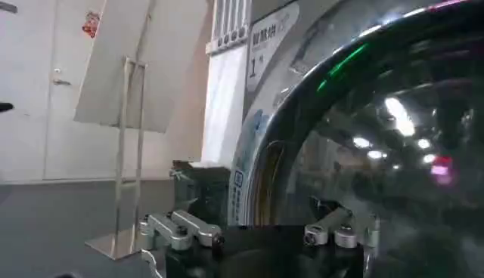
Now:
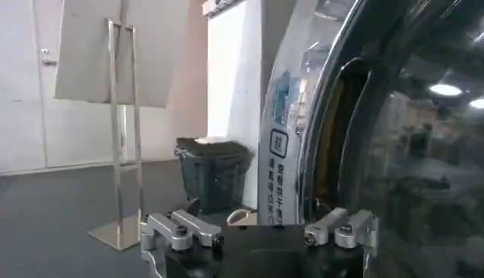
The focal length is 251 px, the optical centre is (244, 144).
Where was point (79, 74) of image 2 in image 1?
[96, 102]
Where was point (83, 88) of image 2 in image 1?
[98, 113]
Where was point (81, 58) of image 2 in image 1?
[100, 89]
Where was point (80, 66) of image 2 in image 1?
[98, 96]
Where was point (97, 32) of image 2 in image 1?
[115, 68]
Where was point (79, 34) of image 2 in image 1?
[101, 70]
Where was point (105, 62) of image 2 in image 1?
[119, 93]
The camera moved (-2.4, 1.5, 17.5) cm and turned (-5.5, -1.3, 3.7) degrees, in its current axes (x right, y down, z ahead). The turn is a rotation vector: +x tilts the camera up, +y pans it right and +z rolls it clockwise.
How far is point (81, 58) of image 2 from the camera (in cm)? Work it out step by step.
Match in image 1: (100, 89)
Lens distortion: small
Without the rotation = (100, 89) rotated by (5.5, 1.3, -3.7) degrees = (100, 73)
Parallax in x = 100 − 81 = 19 px
Pixels from centre = 100 − 244 = -144 px
Depth = (focal length × move right − pixels from centre × move ahead) / parallax = (251 × (-2.4) − (-144) × 17.5) / 19 = (-602.4 − (-2520)) / 19 = 1917.6 / 19 = 100.9 cm
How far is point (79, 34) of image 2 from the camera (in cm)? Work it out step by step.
Match in image 1: (101, 70)
Lens distortion: small
Without the rotation = (101, 70) rotated by (5.5, 1.3, -3.7) degrees = (99, 54)
Parallax in x = 99 − 79 = 20 px
Pixels from centre = 99 − 244 = -145 px
Depth = (focal length × move right − pixels from centre × move ahead) / parallax = (251 × (-2.4) − (-145) × 17.5) / 20 = (-602.4 − (-2537.5)) / 20 = 1935.1 / 20 = 96.8 cm
